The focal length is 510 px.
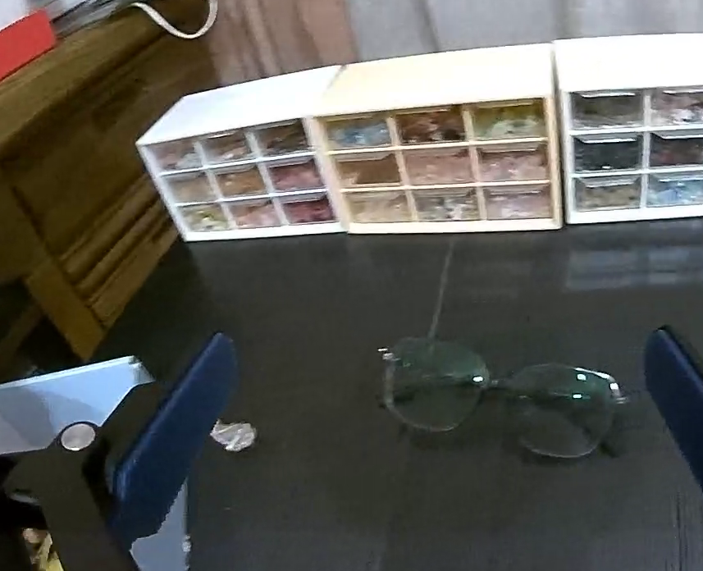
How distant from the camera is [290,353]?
349 millimetres

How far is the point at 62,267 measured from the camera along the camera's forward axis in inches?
19.67

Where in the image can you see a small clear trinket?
[235,434]

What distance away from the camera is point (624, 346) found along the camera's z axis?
0.878 ft

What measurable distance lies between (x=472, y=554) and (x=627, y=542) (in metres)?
0.073

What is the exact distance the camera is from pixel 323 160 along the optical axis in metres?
0.387

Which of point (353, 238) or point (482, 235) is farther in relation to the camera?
point (353, 238)

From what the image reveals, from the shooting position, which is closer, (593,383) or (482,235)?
(593,383)

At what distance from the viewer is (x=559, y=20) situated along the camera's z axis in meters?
0.680

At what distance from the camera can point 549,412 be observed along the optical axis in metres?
0.257

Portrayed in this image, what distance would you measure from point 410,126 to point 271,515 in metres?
0.273

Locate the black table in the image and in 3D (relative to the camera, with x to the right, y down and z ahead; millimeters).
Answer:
[604,561], at (107, 136, 189)

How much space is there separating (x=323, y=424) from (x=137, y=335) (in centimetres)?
20.3

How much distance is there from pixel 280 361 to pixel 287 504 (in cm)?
10.9

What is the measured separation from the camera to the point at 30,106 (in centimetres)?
36.8

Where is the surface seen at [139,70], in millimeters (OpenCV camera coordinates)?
(-282, -256, 562)

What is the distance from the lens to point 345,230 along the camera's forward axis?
0.430m

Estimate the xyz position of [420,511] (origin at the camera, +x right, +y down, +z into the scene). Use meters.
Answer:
(0.030, 0.118, 0.240)

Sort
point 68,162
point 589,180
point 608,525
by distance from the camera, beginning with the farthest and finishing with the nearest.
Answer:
point 68,162, point 589,180, point 608,525
